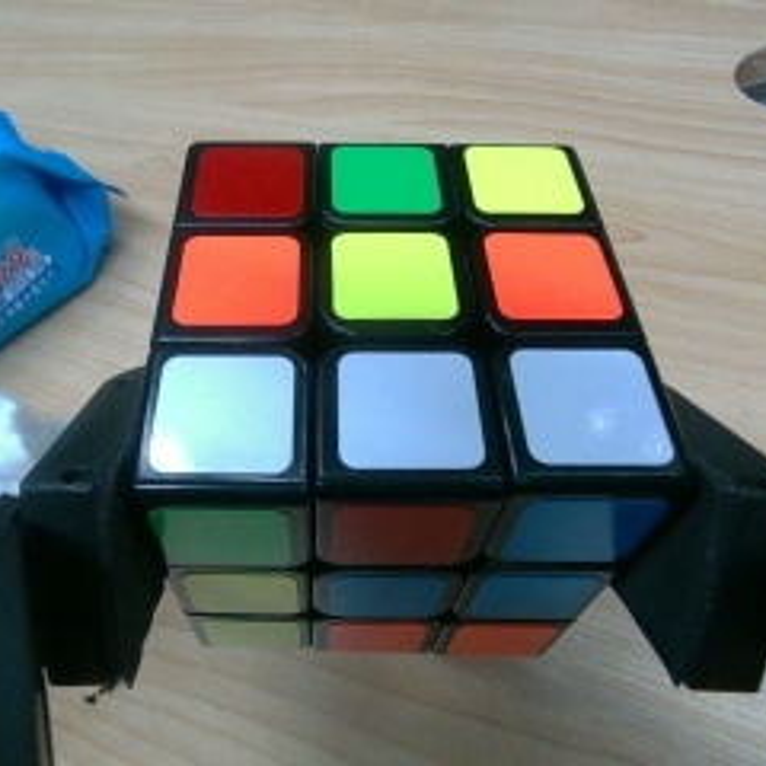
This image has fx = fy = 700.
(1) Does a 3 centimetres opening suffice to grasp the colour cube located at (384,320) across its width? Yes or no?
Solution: No
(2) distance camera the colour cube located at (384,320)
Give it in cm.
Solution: 8.0 centimetres
